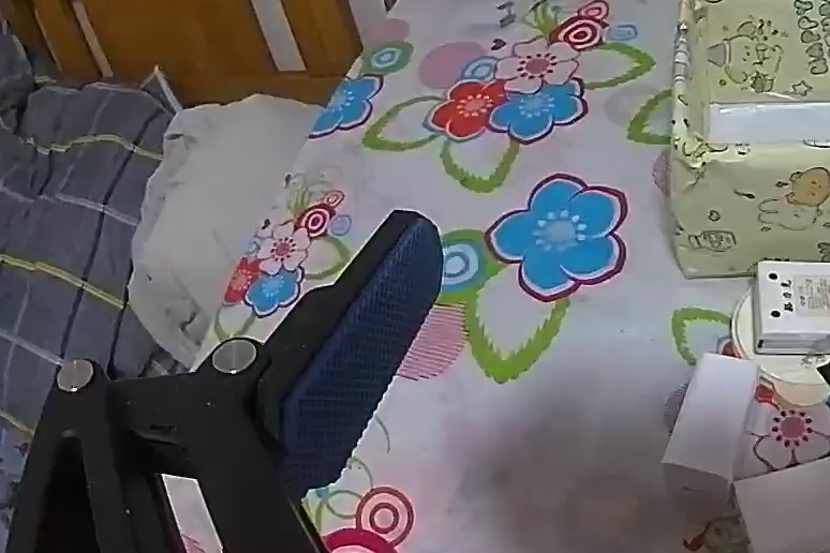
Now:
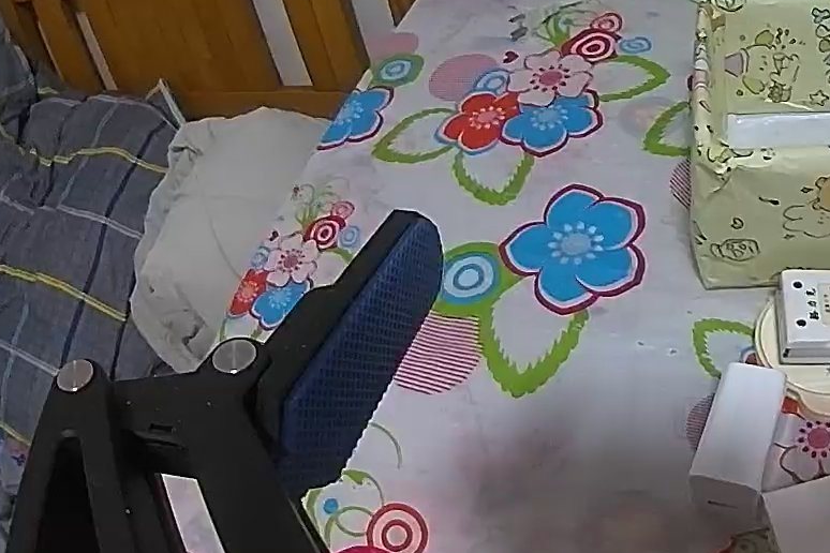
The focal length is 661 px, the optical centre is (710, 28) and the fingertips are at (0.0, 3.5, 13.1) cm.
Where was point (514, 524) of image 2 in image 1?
[497, 506]
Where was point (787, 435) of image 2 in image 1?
[761, 424]
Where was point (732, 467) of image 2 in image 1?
[705, 456]
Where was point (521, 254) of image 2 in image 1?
[506, 242]
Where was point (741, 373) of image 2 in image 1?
[714, 364]
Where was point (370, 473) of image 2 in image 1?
[360, 457]
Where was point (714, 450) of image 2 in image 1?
[687, 439]
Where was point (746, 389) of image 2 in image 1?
[719, 380]
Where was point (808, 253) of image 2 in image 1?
[784, 245]
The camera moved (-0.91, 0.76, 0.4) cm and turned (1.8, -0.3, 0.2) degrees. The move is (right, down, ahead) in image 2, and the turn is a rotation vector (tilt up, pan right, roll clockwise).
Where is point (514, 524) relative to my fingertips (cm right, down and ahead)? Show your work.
Same point in image 1: (497, 506)
Lens distortion: too large to triangulate
Depth ≈ 21.5 cm
Right of the camera ≈ -8.4 cm
Down from the camera ≈ 21.3 cm
From the fingertips = (right, down, depth) - fingertips = (-8.4, 21.3, 21.5) - (0.0, 3.5, 13.1) = (-8.4, 17.8, 8.4) cm
Between the fingers? no
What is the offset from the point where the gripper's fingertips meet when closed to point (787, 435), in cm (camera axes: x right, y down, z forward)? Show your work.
Same point in image 1: (761, 424)
Lens distortion: too large to triangulate
Depth ≈ 25.8 cm
Right of the camera ≈ 3.5 cm
Down from the camera ≈ 18.5 cm
From the fingertips = (right, down, depth) - fingertips = (3.5, 18.5, 25.8) - (0.0, 3.5, 13.1) = (3.5, 15.0, 12.7) cm
Between the fingers? no
